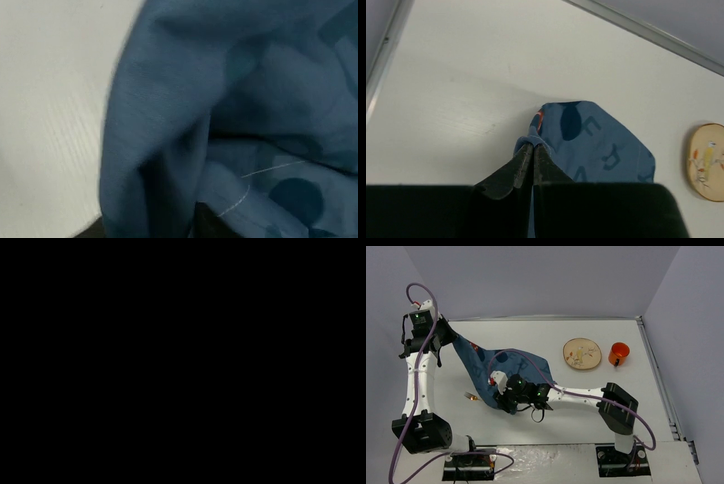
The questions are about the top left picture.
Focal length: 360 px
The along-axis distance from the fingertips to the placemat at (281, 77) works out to 3.1 in.
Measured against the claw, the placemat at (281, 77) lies right.
